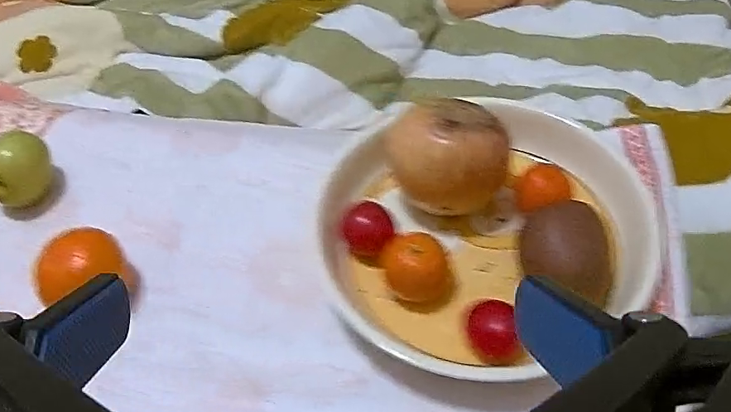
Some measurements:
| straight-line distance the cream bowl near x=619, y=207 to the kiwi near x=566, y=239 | 2.7 in |
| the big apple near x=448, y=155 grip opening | 2.8 in |
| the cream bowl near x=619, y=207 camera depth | 13.5 in |
